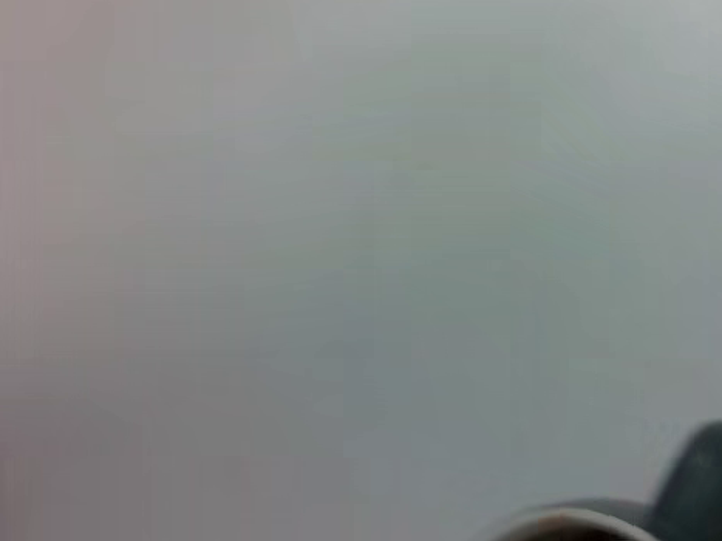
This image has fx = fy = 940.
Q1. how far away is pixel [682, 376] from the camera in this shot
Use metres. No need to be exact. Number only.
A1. 0.32

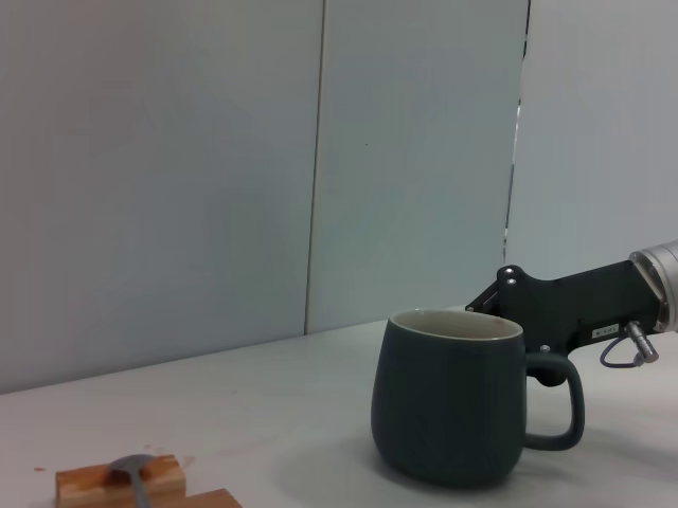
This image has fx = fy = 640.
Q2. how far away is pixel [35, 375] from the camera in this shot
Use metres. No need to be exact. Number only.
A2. 0.49

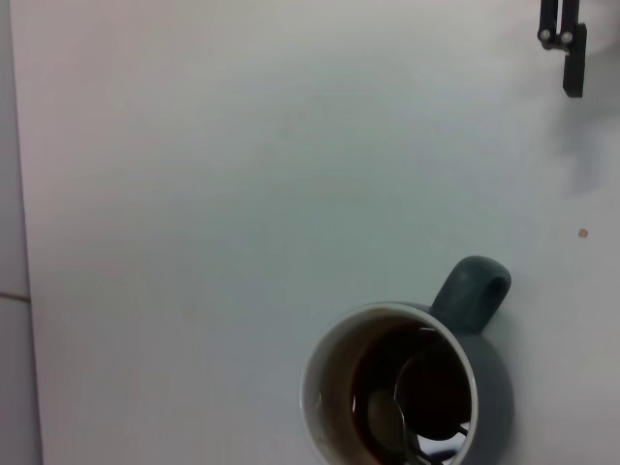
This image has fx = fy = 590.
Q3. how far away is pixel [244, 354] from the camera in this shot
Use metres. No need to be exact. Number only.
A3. 0.38

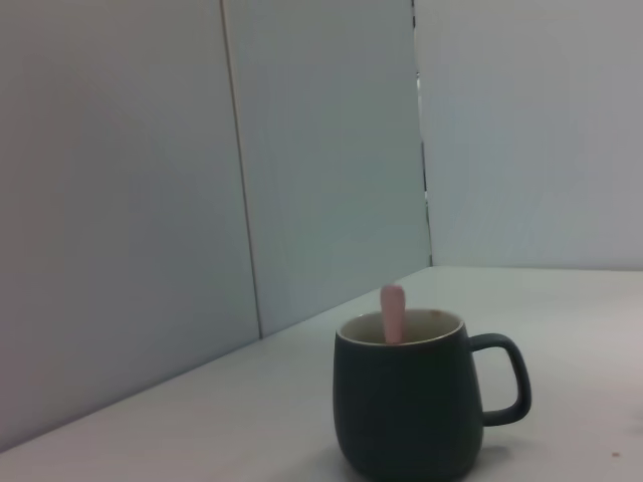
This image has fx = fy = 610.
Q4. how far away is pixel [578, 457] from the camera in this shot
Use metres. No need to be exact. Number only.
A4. 0.37

